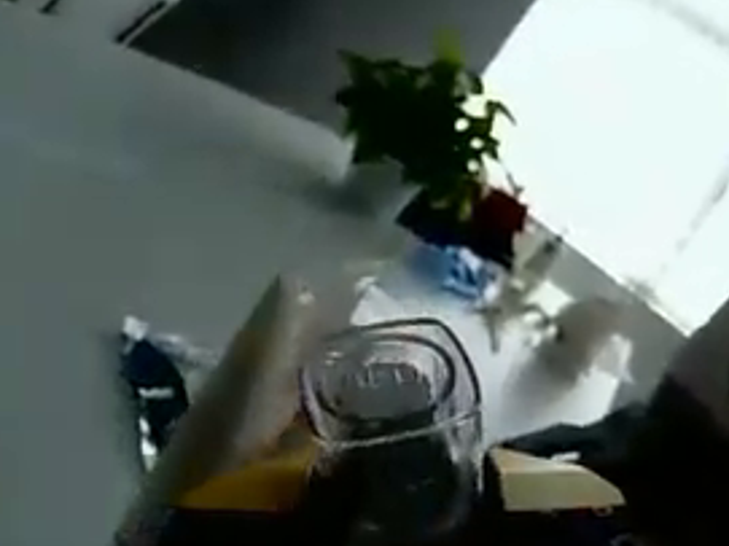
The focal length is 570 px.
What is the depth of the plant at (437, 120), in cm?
113.3
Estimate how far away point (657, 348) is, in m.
2.06
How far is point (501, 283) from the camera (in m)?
1.11
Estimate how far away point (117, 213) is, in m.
0.50
